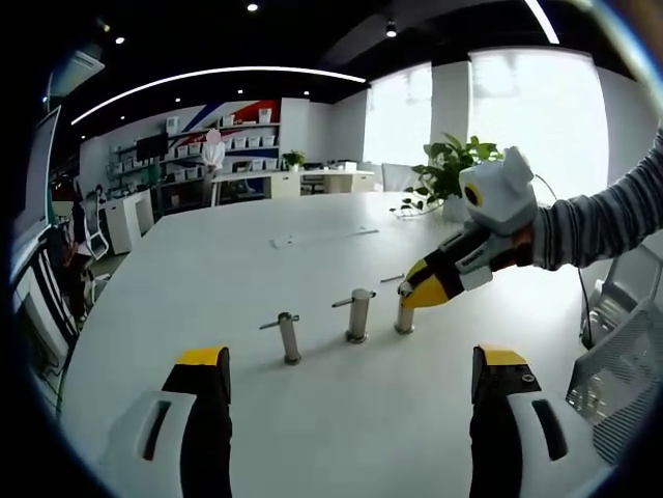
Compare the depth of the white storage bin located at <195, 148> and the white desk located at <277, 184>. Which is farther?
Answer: The white storage bin.
